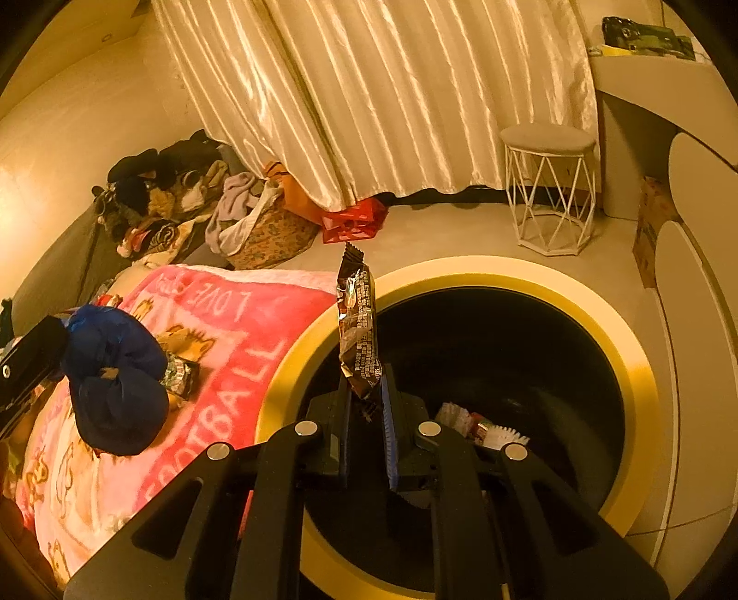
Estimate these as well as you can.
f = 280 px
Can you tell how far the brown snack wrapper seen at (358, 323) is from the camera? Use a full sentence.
Seen from the camera, the brown snack wrapper seen at (358, 323) lies at a depth of 11.8 centimeters.
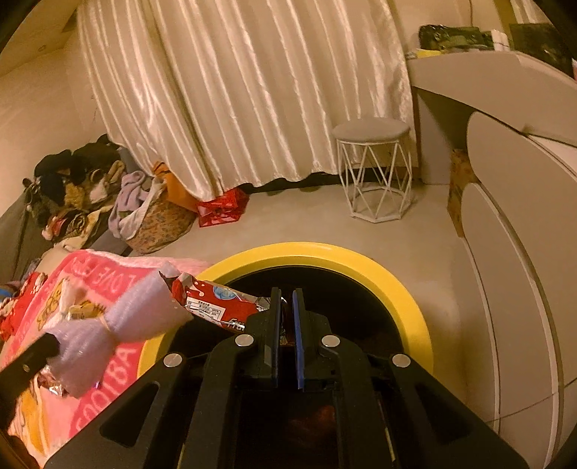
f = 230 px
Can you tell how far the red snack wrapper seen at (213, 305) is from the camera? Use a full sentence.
Seen from the camera, the red snack wrapper seen at (213, 305) lies at a depth of 12.3 centimeters.
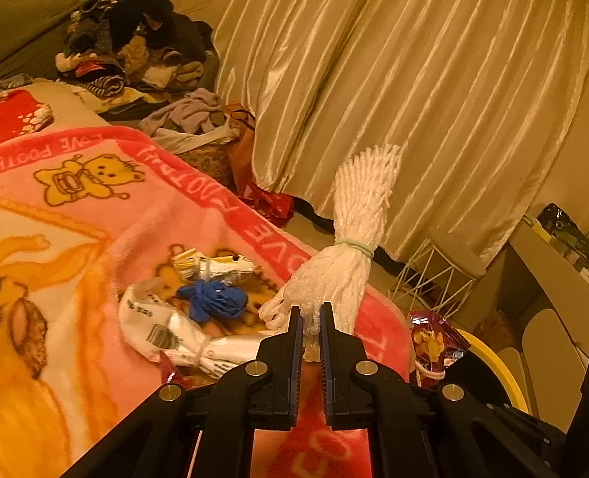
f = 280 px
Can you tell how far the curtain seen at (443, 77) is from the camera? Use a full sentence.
Seen from the camera, the curtain seen at (443, 77) lies at a depth of 104.7 centimeters.
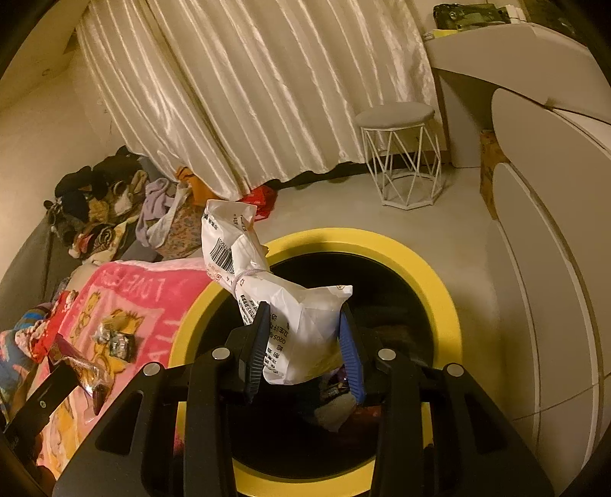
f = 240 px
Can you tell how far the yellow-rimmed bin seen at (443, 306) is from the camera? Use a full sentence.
Seen from the camera, the yellow-rimmed bin seen at (443, 306) lies at a depth of 15.2 centimeters.
